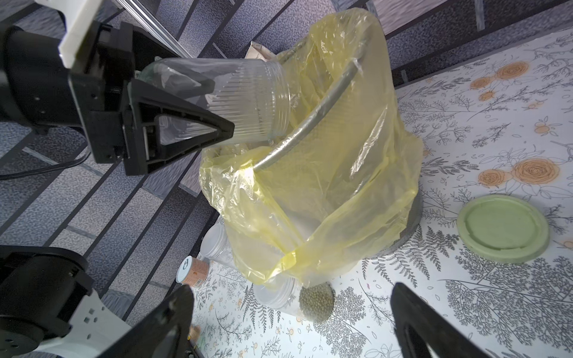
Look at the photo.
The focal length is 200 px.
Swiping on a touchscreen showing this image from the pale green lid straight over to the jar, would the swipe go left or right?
Left
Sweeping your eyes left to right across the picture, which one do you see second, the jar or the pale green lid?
The pale green lid
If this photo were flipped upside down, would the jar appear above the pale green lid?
No
